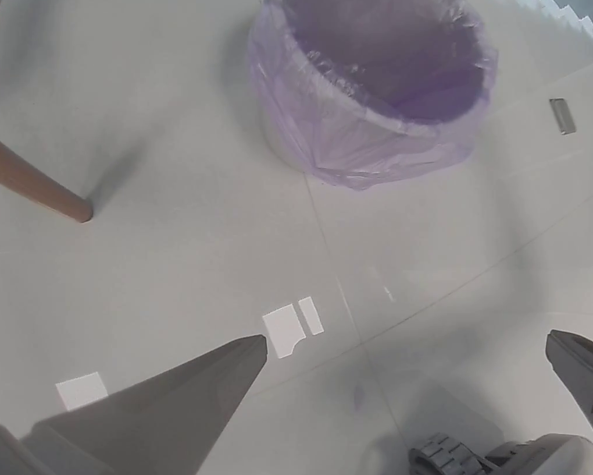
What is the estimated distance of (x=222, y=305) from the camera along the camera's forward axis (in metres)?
0.424

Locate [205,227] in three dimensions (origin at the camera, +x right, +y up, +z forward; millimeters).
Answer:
(-125, 11, 427)

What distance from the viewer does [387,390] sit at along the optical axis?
0.446 meters

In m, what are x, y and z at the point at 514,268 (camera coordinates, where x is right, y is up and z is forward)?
(0.436, -0.078, 0.512)

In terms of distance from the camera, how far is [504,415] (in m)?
0.480

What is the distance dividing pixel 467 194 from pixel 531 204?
20.4 cm

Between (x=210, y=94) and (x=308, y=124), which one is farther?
(x=210, y=94)

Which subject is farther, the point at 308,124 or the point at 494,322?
the point at 494,322

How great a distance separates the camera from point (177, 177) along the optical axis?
1.350 ft

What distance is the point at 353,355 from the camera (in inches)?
17.51

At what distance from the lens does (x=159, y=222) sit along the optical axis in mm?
415

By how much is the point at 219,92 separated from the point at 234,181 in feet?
0.436

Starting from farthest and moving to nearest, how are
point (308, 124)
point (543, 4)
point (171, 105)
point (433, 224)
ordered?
point (543, 4) > point (433, 224) > point (171, 105) > point (308, 124)

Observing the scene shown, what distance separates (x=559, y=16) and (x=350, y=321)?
1407 millimetres

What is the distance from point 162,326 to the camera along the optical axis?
0.409m

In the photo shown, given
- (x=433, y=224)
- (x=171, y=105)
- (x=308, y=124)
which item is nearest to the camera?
(x=308, y=124)

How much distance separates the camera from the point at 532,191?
1.783ft

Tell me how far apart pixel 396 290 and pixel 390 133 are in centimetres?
31.5

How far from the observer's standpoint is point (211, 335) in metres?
0.419

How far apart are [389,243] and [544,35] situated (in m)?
0.973

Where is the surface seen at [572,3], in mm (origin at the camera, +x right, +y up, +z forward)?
(1060, 961, 638)

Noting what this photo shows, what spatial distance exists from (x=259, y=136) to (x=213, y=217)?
0.425ft

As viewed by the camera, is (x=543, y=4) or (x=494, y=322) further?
(x=543, y=4)
